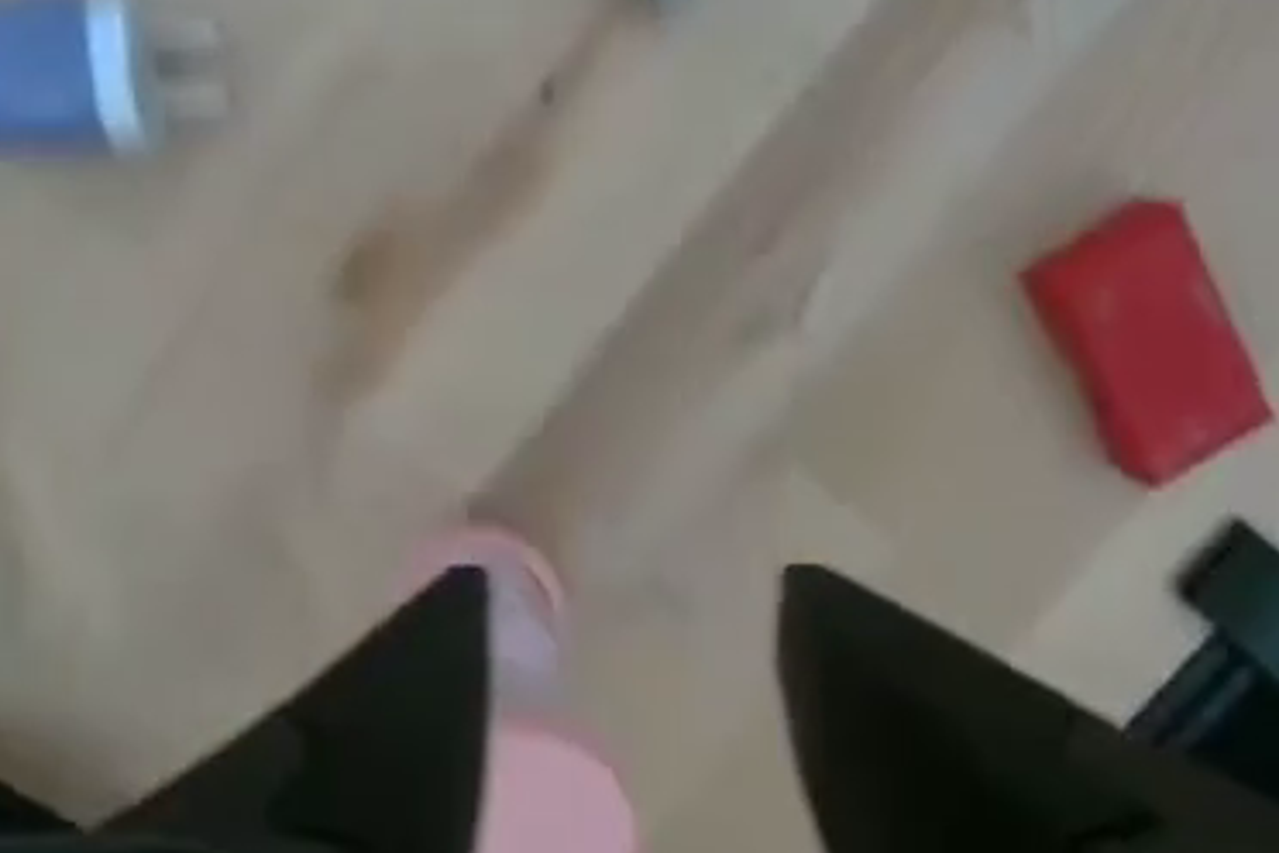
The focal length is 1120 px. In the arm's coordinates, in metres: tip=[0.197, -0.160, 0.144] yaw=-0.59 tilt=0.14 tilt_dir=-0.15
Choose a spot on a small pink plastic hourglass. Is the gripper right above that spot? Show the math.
Small pink plastic hourglass: at (524, 785)
Going straight down, the gripper lands at: (486, 306)
Offset right in the image ≈ -0.005 m (as if seen from straight overhead; perspective puts the point's pixel right of the landing spot)
Offset up in the image ≈ -0.054 m
Image right, in the arm's axes = (cos(yaw), sin(yaw)) = (cos(-0.59), sin(-0.59)) = (0.831, -0.556)
Image up, in the arm's axes = (-sin(yaw), cos(yaw)) = (0.556, 0.831)
Move = offset right · image right + offset up · image up = -0.005 · (0.831, -0.556) + (-0.054) · (0.556, 0.831) = (-0.034, -0.042) m
New position = tip + move = (0.197, -0.160) + (-0.034, -0.042) = (0.163, -0.202) m
Length of the move = √((-0.034)² + (-0.042)²) = 0.054 m
Lined up (within 0.02 m)? 0.054 ≥ 0.02, so no
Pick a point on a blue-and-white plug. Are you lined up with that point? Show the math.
Blue-and-white plug: at (53, 67)
Going straight down, the gripper lands at: (486, 306)
Offset right in the image ≈ -0.081 m
Offset up in the image ≈ 0.052 m
Image right, in the arm's axes = (cos(yaw), sin(yaw)) = (cos(-0.59), sin(-0.59)) = (0.831, -0.556)
Image up, in the arm's axes = (-sin(yaw), cos(yaw)) = (0.556, 0.831)
Move = offset right · image right + offset up · image up = -0.081 · (0.831, -0.556) + 0.052 · (0.556, 0.831) = (-0.038, 0.088) m
New position = tip + move = (0.197, -0.160) + (-0.038, 0.088) = (0.159, -0.072) m
Length of the move = √((-0.038)² + 0.088²) = 0.096 m
Lined up (within 0.02 m)? 0.096 ≥ 0.02, so no
